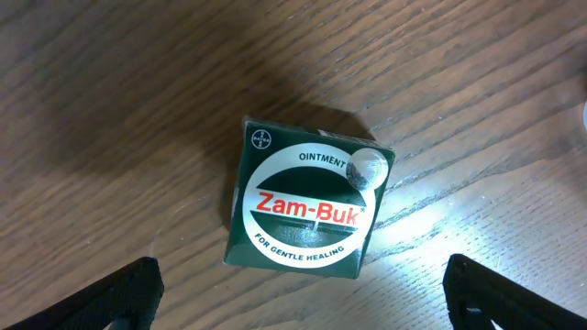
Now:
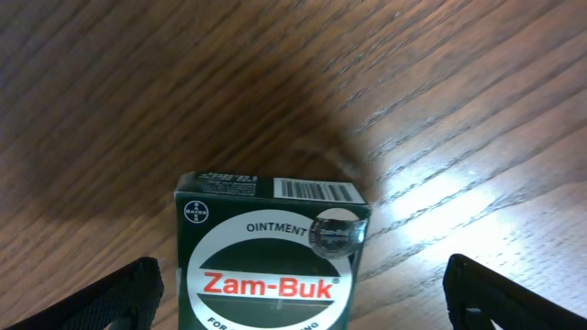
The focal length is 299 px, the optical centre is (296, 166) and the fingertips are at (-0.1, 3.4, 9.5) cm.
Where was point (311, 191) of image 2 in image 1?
[347, 137]
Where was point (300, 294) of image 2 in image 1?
[333, 219]
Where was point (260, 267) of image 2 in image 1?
[305, 191]
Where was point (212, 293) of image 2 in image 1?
[263, 211]
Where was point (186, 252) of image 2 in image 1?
[246, 174]
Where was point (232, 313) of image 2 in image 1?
[276, 231]
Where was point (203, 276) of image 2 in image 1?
[258, 195]
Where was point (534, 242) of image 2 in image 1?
[514, 208]
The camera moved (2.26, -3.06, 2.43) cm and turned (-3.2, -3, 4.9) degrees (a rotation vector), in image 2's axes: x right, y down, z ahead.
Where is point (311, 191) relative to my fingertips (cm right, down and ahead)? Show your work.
In image 1: (347, 137)
Lens distortion: small
With the camera's turn undone = (347, 137) rotated by (3.2, 3, -4.9) degrees = (360, 115)
Parallax in y = 115 - 191 = -76 px
Pixels from centre = 115 - 166 = -51 px
Depth = (focal length × move down - pixels from centre × move ahead) / parallax = (299 × (-3.06) - (-51) × 2.43) / (-76) = (-914.94 - (-123.93)) / (-76) = -791.01 / (-76) = 10.4 cm
Right of the camera = (x - centre x) × depth / focal length = (311 - 296) × 10.4 / 299 = 0.5 cm
Down from the camera = (y - centre y) × depth / focal length = (191 - 166) × 10.4 / 299 = 0.9 cm
Offset = (right, down, depth) - fingertips = (0.5, 0.9, 10.4) - (-0.1, 3.4, 9.5) = (0.6, -2.5, 0.9) cm
Is that point where the fingertips would close? no
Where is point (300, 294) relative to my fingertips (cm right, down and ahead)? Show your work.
In image 1: (333, 219)
Lens distortion: small
With the camera's turn undone = (333, 219) rotated by (3.2, 3, -4.9) degrees = (352, 198)
Parallax in y = 198 - 294 = -96 px
Pixels from centre = 198 - 166 = 32 px
Depth = (focal length × move down - pixels from centre × move ahead) / parallax = (299 × (-3.06) - 32 × 2.43) / (-96) = (-914.94 - 77.76) / (-96) = -992.7 / (-96) = 10.3 cm
Right of the camera = (x - centre x) × depth / focal length = (300 - 296) × 10.3 / 299 = 0.1 cm
Down from the camera = (y - centre y) × depth / focal length = (294 - 166) × 10.3 / 299 = 4.4 cm
Offset = (right, down, depth) - fingertips = (0.1, 4.4, 10.3) - (-0.1, 3.4, 9.5) = (0.2, 1.0, 0.8) cm
Is that point where the fingertips would close? maybe
